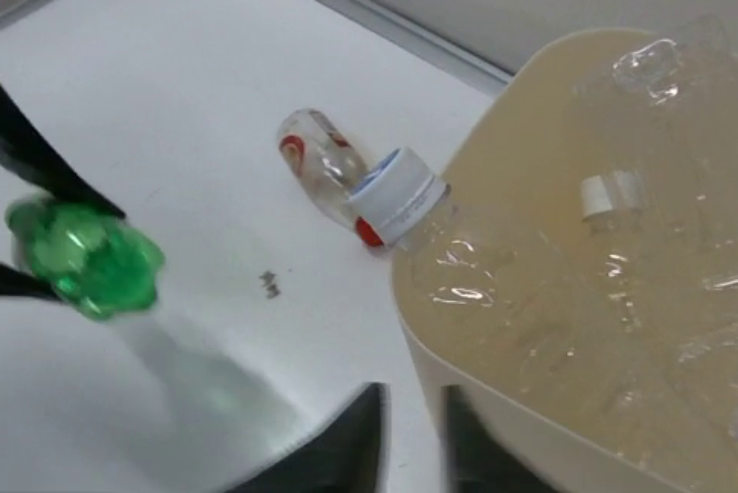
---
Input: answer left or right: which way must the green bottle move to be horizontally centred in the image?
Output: right
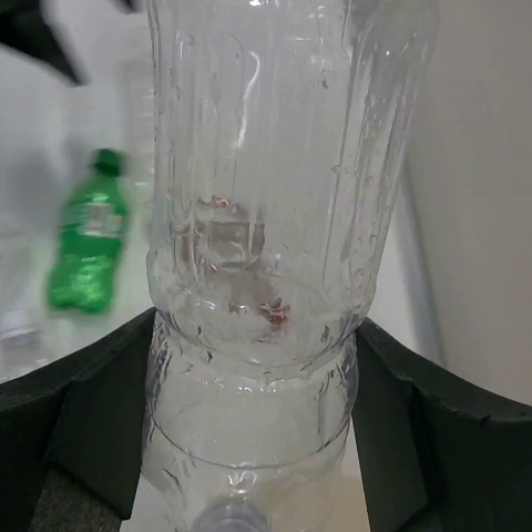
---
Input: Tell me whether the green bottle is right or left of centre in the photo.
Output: left
